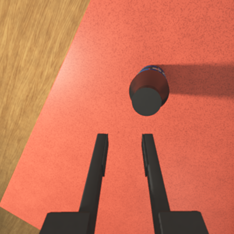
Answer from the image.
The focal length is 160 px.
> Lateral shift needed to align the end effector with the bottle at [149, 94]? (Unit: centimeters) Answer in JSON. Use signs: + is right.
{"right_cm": 2.4}
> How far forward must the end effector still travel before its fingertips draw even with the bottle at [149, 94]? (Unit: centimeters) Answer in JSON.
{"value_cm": 5.6}
